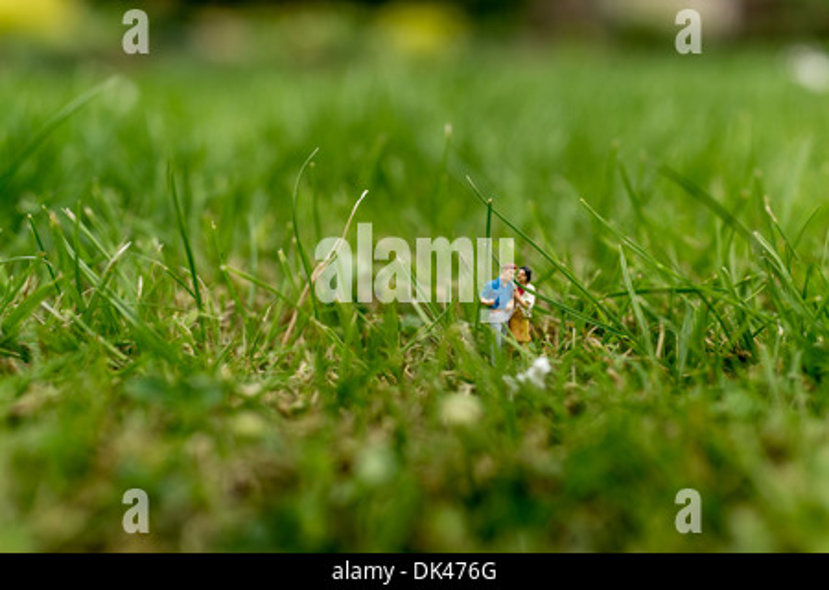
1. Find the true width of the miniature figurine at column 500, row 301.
0.7 centimetres
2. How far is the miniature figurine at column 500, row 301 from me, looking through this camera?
23.5 centimetres
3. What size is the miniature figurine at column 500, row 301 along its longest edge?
1.9 centimetres
